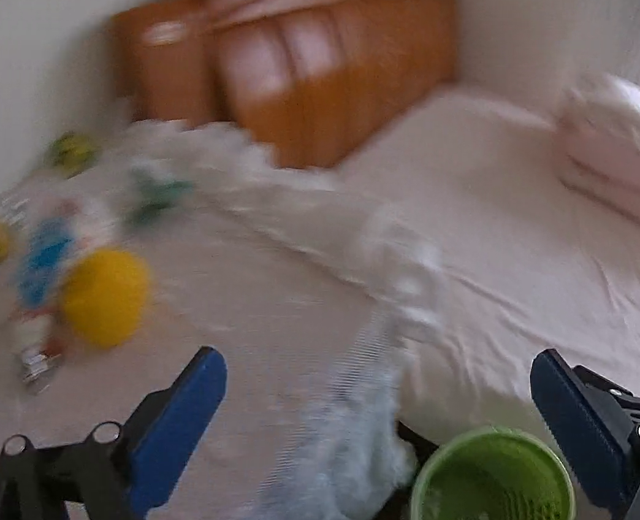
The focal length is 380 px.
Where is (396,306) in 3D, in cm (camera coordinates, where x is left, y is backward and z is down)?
(-6.4, -31.4, 4.0)

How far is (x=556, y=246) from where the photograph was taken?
0.82m

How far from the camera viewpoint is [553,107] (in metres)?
1.38

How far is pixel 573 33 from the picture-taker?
3.699 ft

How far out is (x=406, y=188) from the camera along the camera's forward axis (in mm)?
939

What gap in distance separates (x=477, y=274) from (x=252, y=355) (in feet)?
2.02

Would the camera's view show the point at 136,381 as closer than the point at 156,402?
No

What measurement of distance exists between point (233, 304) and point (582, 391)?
0.27 meters

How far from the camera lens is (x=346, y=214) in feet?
1.14

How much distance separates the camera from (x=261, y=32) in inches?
24.32

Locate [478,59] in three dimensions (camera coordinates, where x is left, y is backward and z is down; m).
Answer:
(-0.693, -1.443, -0.925)

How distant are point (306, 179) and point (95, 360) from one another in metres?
0.26

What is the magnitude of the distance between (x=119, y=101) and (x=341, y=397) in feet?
1.84

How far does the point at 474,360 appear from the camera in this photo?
24.09 inches

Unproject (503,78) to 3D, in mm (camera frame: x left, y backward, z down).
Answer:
(-810, -1435, -835)

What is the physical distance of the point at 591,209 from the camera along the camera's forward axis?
94.1 centimetres

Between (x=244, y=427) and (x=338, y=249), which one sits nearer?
(x=244, y=427)

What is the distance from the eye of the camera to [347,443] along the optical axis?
32.2cm

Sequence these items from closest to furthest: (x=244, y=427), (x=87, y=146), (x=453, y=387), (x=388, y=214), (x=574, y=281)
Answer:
1. (x=244, y=427)
2. (x=388, y=214)
3. (x=87, y=146)
4. (x=453, y=387)
5. (x=574, y=281)

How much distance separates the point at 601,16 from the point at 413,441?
181.8 centimetres

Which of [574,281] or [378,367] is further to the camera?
[574,281]

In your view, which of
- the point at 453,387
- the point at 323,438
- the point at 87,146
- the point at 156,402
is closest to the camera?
the point at 156,402

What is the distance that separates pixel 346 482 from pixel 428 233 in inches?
23.29
